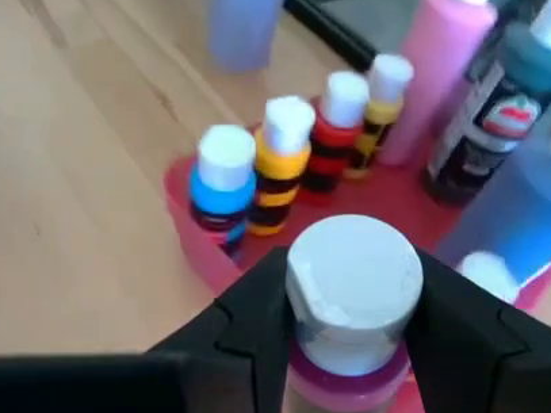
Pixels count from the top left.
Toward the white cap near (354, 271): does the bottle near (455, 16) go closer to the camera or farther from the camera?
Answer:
closer
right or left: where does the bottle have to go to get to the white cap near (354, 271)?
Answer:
left
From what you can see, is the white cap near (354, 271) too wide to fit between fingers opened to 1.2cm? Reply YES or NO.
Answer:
YES
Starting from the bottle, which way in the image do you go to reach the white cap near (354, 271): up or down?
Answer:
down
